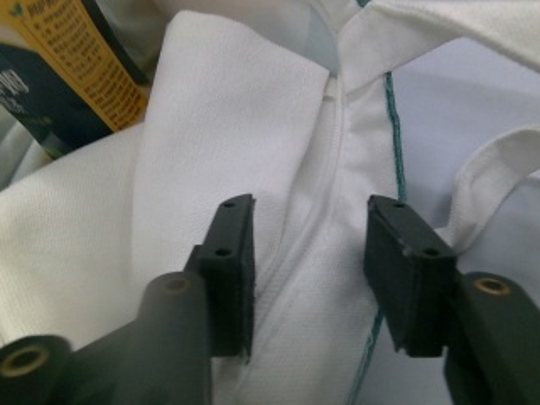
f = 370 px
- Depth reading at the yellow-labelled bottle near 48,58?
(A) 6.1 cm
(B) 11.9 cm
(C) 3.1 cm
- B
- Need the farther of the surface at 151,161 and the surface at 112,95 from the camera.
(A) the surface at 112,95
(B) the surface at 151,161
- A
- Which of the surface at 530,183 and the surface at 59,248 is the camera farther from?
(A) the surface at 59,248
(B) the surface at 530,183
- B
- Could you estimate how far the surface at 429,184 is from the camera?
(A) 16.7 cm
(B) 9.0 cm
- A
- I need the actual distance from the surface at 530,183 to the yellow-labelled bottle near 48,58, not the on-screen one.
(A) 19.6 cm
(B) 10.7 cm
- A
- distance from camera to the surface at 29,203?
(A) 14.8 cm
(B) 10.0 cm
- B
